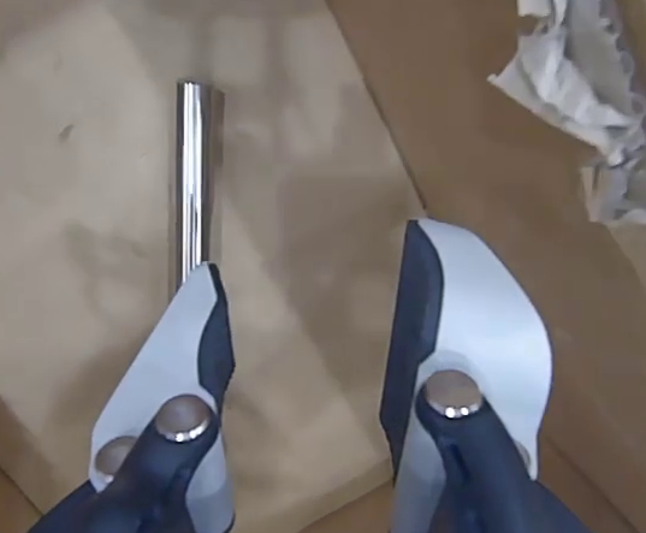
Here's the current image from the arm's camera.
is the camera less than 0.13 metres away from the metal rod at (196, 171)
=> Nope.
Is pixel (444, 4) or pixel (468, 333) the nearer one?
=> Of pixel (444, 4) and pixel (468, 333), the lower depth value goes to pixel (468, 333).
What is the Euclidean distance between pixel (258, 278) and the metal rod at (196, 171)?
=> The estimated distance from the metal rod at (196, 171) to pixel (258, 278) is 0.052 metres.
distance pixel (444, 4) and pixel (326, 173)
=> The distance separating pixel (444, 4) and pixel (326, 173) is roughly 0.114 metres.
camera to pixel (166, 369) distance pls
=> Pixel (166, 369) sits 0.099 metres from the camera.
Farther one, pixel (258, 278) or pixel (452, 384)?
=> When pixel (258, 278) and pixel (452, 384) are compared by camera distance, the farther is pixel (258, 278).
